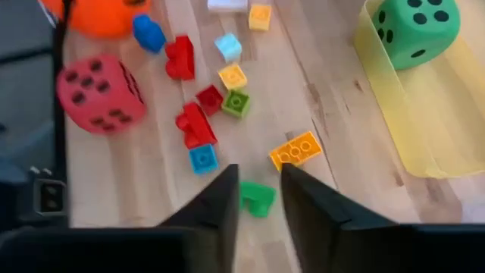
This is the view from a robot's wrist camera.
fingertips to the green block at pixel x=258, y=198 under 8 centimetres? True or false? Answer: False
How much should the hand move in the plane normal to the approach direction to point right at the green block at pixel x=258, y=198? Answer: Right: 1.0 centimetres, then down: 12.1 centimetres
